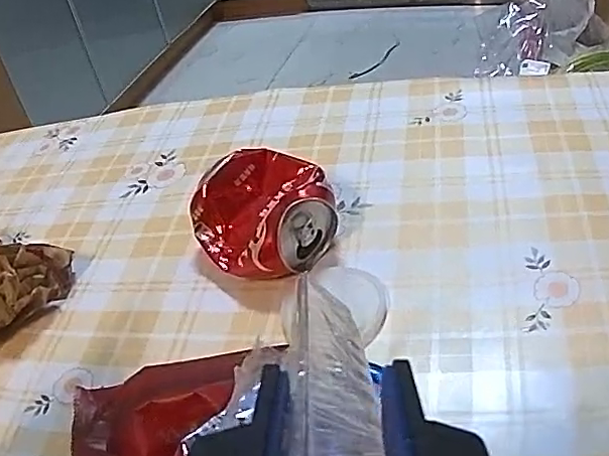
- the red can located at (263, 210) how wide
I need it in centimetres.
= 10.6
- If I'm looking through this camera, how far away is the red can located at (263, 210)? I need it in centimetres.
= 43.3
